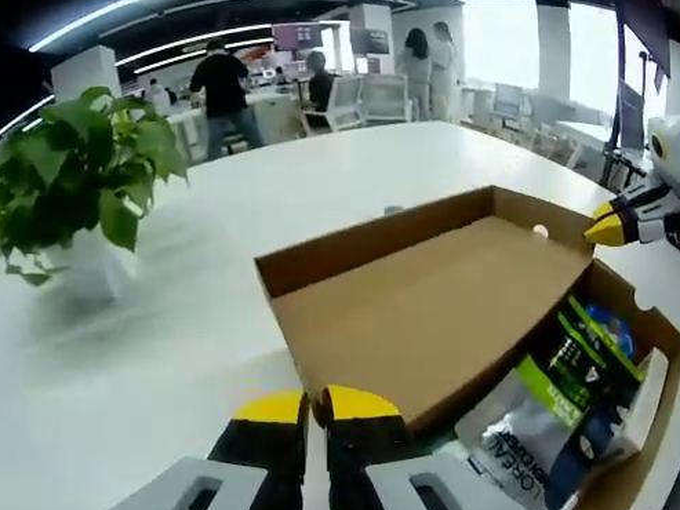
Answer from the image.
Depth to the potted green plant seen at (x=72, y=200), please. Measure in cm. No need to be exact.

21 centimetres

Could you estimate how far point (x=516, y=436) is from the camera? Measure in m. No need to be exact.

0.14 metres

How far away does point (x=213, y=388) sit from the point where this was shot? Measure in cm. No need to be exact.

24 centimetres

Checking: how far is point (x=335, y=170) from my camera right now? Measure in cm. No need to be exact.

65 centimetres

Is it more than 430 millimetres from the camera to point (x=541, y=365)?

No

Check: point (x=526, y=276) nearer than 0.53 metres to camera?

Yes

